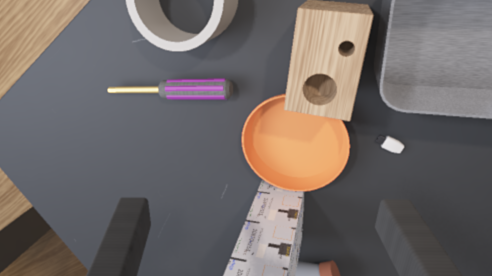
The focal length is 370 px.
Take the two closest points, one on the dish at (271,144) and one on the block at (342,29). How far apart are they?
Approximately 0.2in
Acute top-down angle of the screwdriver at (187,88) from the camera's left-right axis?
Approximately 4°
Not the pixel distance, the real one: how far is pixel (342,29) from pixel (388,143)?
Approximately 5.8in
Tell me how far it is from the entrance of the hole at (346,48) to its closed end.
Approximately 0.9in
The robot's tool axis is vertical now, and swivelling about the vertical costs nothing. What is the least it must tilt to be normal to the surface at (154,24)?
Approximately 90°
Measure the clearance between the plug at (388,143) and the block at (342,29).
Approximately 2.0in
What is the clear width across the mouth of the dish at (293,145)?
Approximately 4.0in
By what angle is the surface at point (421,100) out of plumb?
Approximately 0°
